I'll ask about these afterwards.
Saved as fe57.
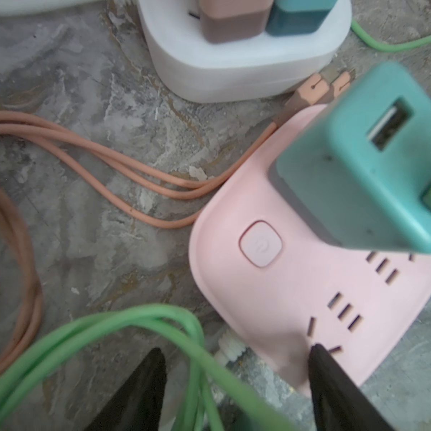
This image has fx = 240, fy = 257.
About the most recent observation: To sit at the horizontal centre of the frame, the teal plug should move left.
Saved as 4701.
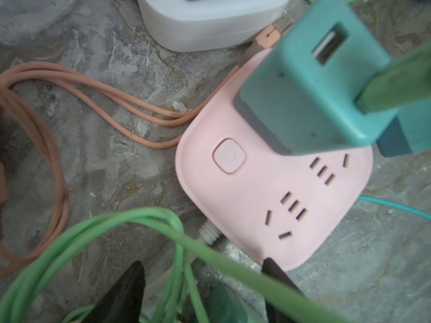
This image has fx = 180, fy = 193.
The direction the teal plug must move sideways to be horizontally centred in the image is left.
